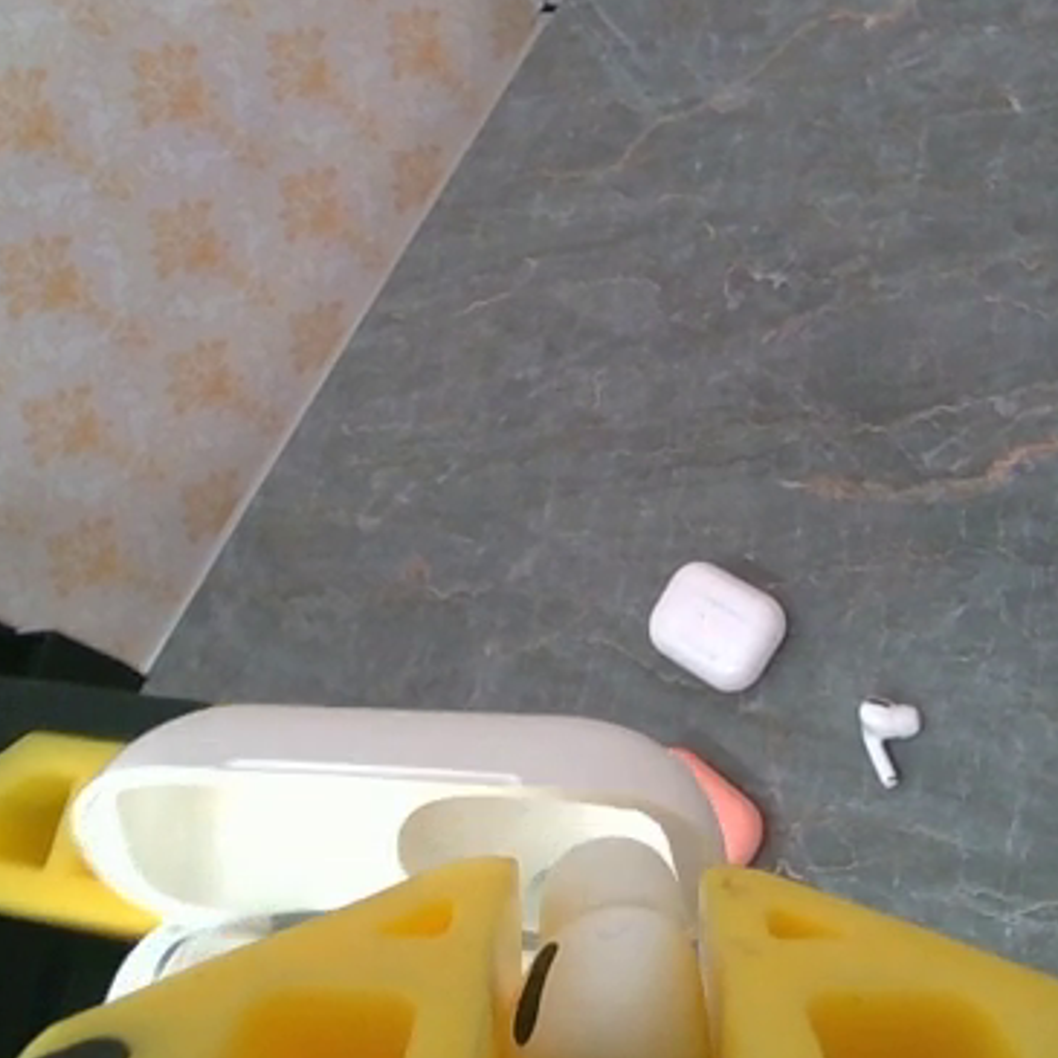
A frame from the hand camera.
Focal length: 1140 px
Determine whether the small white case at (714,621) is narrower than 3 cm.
No
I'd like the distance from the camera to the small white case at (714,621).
47.7 cm
